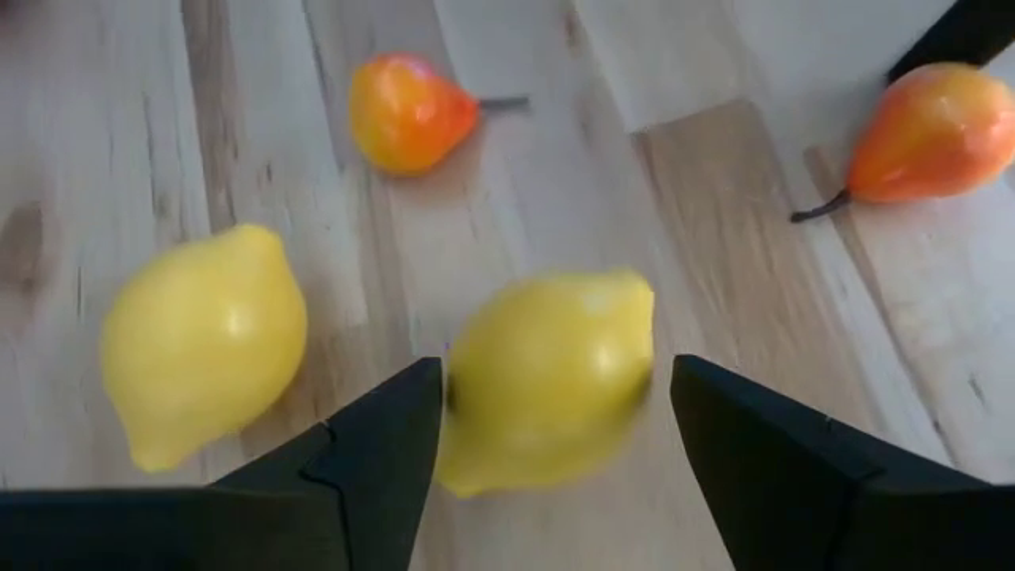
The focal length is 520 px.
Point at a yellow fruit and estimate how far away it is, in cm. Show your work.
Position in the image: (206, 319)
Opposite edges: (168, 250), (238, 429)
Span in pixels = √((238 − 168)² + (429 − 250)²) = 192 px
Real span ≈ 4.6 cm
Distance from the camera = focal length × real span ÷ span in pixels = 520 × 4.6 ÷ 192 = 12.5 cm
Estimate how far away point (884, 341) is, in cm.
13.2
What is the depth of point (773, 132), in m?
0.149
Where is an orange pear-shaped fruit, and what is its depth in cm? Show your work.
Position in the image: (936, 148)
Opposite edges: (890, 85), (910, 198)
Span in pixels = √((910 − 890)² + (198 − 85)²) = 115 px
Real span ≈ 2.8 cm
Distance from the camera = focal length × real span ÷ span in pixels = 520 × 2.8 ÷ 115 = 12.7 cm
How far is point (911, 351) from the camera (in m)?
0.130
